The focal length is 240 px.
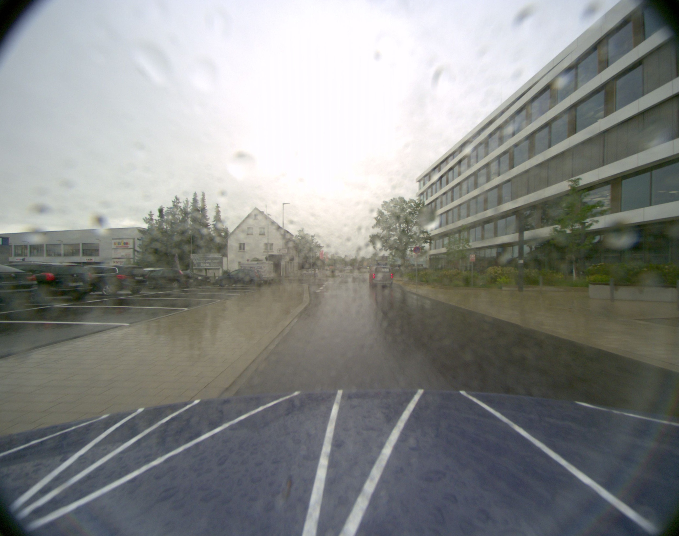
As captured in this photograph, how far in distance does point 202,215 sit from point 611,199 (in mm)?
52689

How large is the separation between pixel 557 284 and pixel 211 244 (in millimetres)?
46089

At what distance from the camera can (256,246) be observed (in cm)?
4046

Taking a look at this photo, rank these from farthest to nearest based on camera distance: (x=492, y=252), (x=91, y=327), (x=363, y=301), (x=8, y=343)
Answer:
1. (x=492, y=252)
2. (x=363, y=301)
3. (x=91, y=327)
4. (x=8, y=343)

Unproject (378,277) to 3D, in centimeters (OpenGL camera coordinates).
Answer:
(331, -61, -2071)

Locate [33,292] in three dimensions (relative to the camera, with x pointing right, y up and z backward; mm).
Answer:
(-10890, -772, -8442)

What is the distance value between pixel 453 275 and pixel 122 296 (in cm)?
2344

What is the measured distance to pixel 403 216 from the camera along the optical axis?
39.4 meters

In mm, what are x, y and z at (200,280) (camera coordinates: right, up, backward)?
(-11601, -801, -19734)

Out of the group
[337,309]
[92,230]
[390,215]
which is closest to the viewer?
[337,309]

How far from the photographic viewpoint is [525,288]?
13.7 metres

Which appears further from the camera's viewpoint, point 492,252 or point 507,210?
point 492,252

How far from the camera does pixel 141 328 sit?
6.56 meters

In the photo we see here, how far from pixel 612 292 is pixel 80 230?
287ft

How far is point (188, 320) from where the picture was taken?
7.61 m

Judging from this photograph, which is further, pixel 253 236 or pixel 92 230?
pixel 92 230

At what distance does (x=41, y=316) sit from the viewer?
7.70 m

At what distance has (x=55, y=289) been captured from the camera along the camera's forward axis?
966cm

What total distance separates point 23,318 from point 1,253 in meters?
38.0

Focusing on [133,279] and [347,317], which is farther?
[133,279]

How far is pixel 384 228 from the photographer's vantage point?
40.8m

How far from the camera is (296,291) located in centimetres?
1845

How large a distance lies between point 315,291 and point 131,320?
37.9 feet
